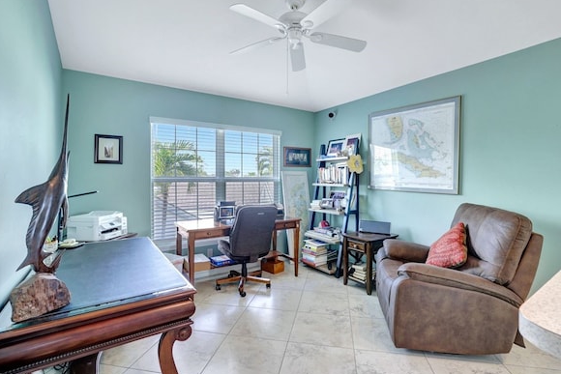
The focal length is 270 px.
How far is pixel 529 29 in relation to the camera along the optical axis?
1987 millimetres

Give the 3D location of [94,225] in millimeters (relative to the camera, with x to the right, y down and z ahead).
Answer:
(-1629, 338, 2361)

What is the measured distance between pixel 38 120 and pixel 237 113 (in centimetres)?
233

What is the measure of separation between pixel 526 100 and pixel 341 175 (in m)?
1.98

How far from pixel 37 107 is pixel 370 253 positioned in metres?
3.08

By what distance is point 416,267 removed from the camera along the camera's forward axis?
1903 millimetres

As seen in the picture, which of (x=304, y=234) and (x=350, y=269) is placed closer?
(x=350, y=269)

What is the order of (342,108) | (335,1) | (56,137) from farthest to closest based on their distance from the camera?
(342,108) → (56,137) → (335,1)

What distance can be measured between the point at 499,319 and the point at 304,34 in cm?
233

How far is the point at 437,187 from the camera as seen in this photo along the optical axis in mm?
2842

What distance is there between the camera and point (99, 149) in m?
2.88

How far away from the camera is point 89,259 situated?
151cm

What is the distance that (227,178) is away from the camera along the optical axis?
374 centimetres

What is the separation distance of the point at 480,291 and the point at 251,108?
330cm

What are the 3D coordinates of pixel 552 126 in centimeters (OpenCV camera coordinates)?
(216, -48, 210)

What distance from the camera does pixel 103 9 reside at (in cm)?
194

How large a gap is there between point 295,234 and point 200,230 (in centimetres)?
128

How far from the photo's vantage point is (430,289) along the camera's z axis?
1.84 meters

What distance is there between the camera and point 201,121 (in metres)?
3.49

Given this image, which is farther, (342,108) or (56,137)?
(342,108)

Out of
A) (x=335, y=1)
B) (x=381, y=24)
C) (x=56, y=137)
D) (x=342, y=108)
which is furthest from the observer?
(x=342, y=108)

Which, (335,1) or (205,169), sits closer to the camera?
(335,1)

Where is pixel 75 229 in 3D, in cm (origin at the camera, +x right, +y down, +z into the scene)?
(-178, 37, 235)
